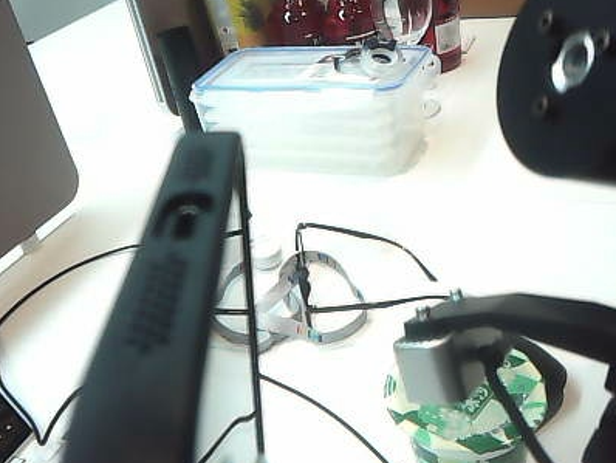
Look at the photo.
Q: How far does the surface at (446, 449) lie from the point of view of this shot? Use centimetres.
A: Its depth is about 38.9 cm.
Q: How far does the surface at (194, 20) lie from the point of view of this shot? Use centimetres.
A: Its depth is about 104.5 cm.
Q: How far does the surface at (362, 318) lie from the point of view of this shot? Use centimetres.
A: Its depth is about 62.2 cm.
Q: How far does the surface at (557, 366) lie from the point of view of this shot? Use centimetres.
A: Its depth is about 52.1 cm.
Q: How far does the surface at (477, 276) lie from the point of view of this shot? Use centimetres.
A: Its depth is about 65.3 cm.
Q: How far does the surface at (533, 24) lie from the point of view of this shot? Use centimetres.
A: Its depth is about 20.5 cm.
